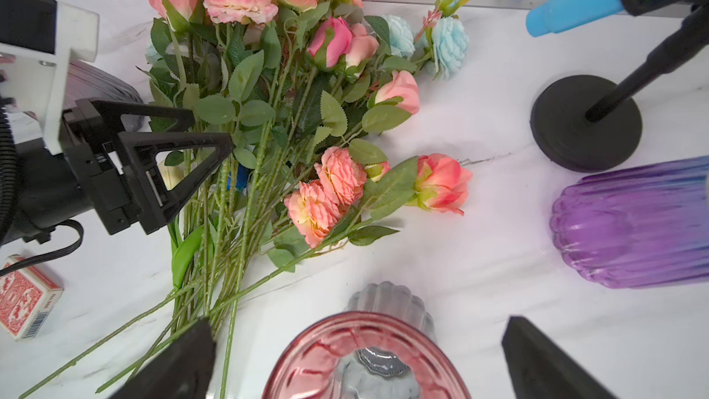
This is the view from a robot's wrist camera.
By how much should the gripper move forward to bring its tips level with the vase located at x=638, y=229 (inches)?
5.0

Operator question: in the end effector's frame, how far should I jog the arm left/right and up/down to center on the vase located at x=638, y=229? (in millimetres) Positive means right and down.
(+218, +51)

